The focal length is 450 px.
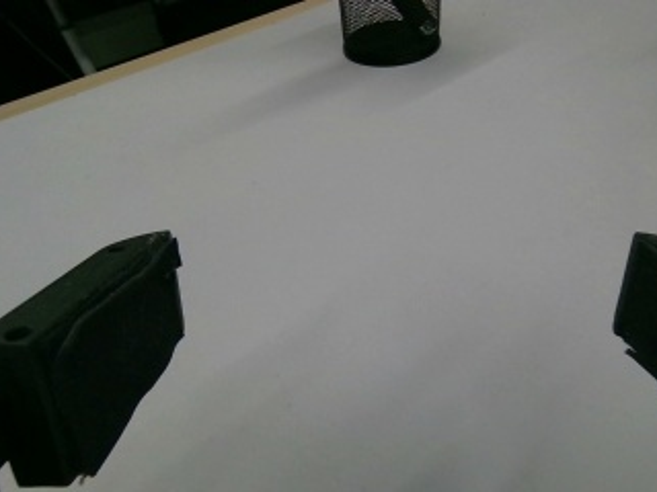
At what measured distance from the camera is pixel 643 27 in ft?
1.141

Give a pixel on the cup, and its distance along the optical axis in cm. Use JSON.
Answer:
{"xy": [391, 29], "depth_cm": 36.5}

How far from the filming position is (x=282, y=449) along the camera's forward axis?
151 mm

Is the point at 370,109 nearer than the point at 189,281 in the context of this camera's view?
No

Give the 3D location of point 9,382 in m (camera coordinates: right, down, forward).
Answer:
(-0.042, 0.018, 0.062)

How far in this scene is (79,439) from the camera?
67 mm

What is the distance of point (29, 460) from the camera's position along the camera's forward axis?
66mm

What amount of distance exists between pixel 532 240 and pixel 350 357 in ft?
0.336

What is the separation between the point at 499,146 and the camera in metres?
0.258

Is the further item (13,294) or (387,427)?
(13,294)

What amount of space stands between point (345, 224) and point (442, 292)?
64mm

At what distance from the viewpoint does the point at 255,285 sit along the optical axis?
20.7 centimetres

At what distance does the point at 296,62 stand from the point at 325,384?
30.1cm

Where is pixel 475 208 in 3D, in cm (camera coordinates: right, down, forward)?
(7.5, -1.9, 22.2)

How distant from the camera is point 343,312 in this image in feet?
0.618

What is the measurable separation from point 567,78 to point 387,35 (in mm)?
147

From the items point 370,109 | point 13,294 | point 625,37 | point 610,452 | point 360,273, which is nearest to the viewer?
point 610,452

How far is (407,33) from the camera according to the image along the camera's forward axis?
0.363 m
